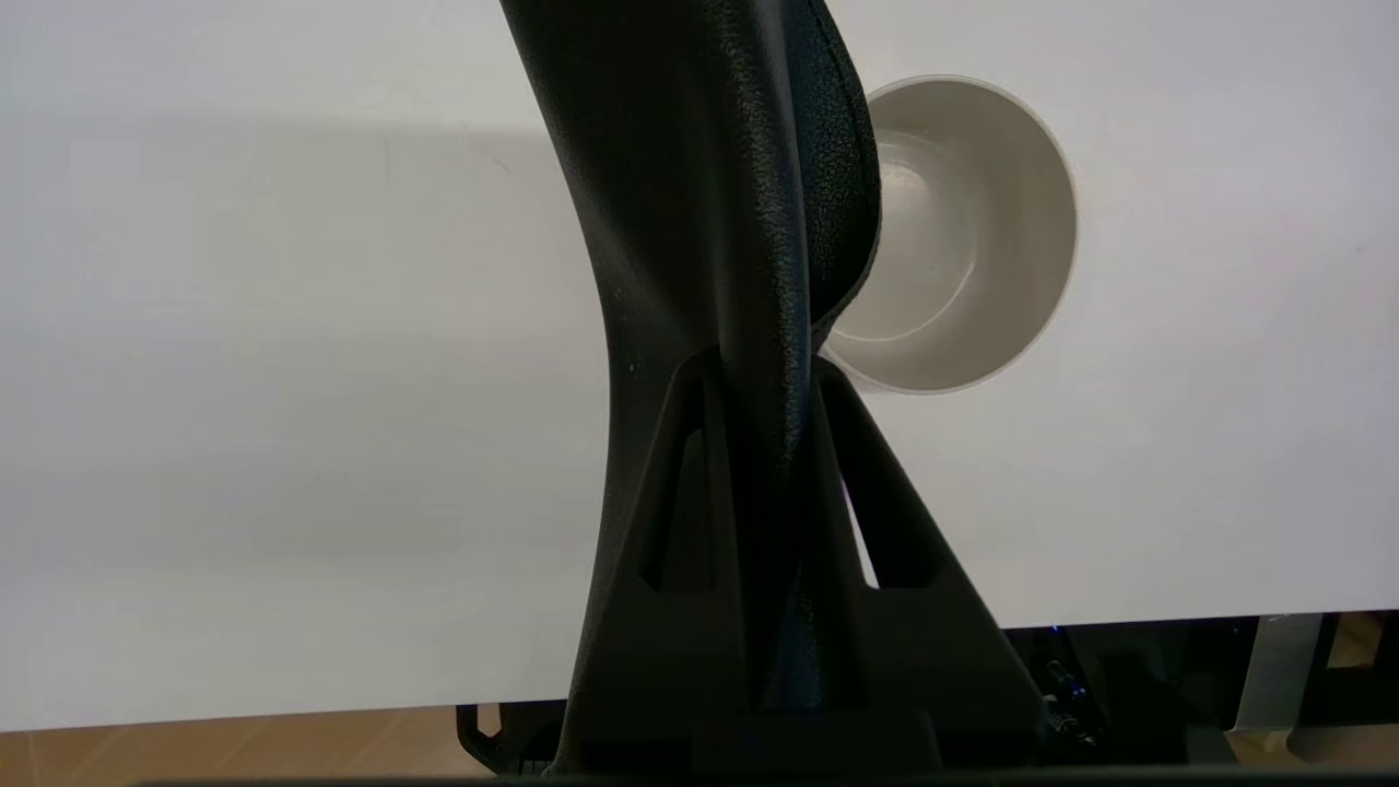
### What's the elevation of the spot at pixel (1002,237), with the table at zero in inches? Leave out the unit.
0.6

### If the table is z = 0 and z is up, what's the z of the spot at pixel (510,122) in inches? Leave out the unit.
0.0

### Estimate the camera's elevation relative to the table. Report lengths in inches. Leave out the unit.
11.8

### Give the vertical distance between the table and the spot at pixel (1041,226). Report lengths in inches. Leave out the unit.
1.5

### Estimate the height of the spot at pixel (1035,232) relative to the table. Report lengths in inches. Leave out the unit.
1.4

